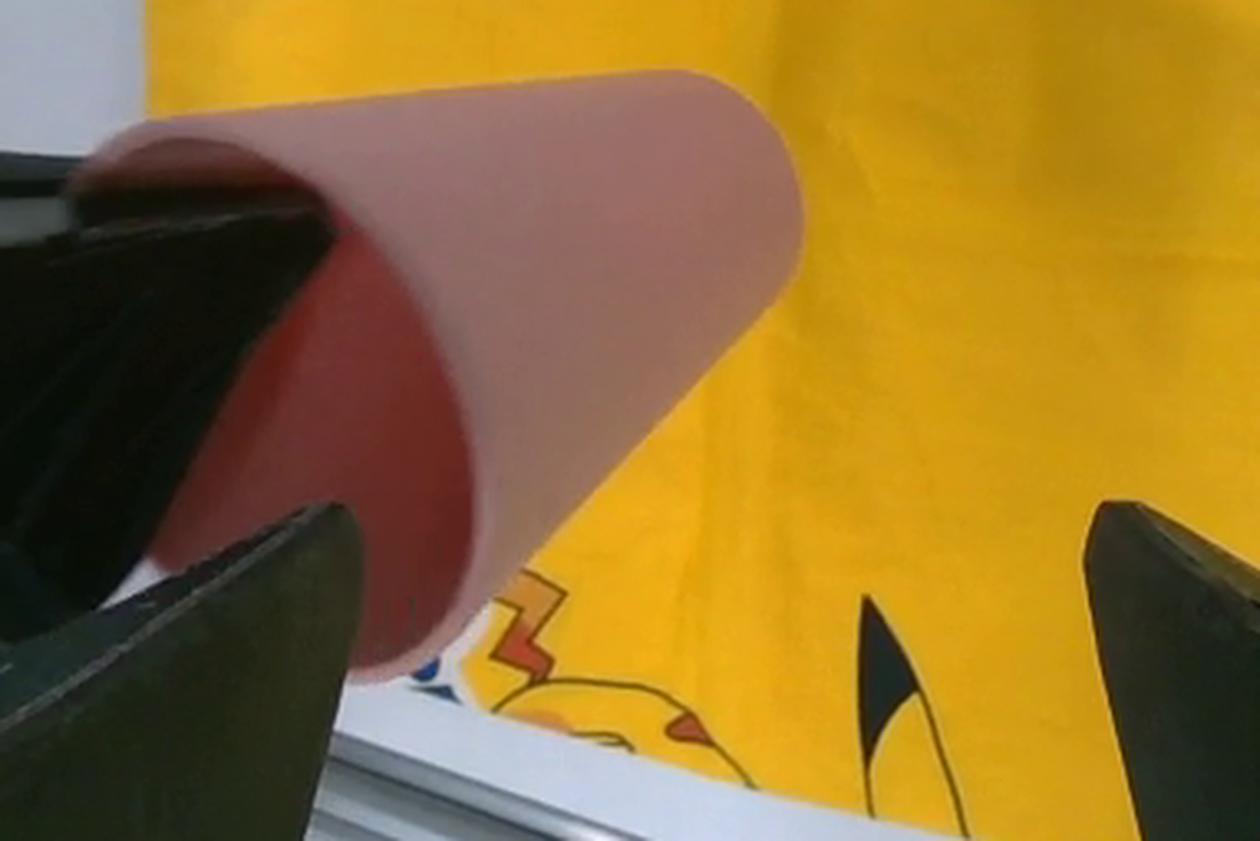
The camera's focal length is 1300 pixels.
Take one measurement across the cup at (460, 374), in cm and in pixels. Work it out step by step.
Actual size ≈ 8.0 cm
Opposite edges: (431, 94), (484, 603)
Size in the image = √((484 - 431)² + (603 - 94)²) = 512 px
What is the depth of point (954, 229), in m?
0.395
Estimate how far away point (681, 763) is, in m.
0.468
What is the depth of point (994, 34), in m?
0.382
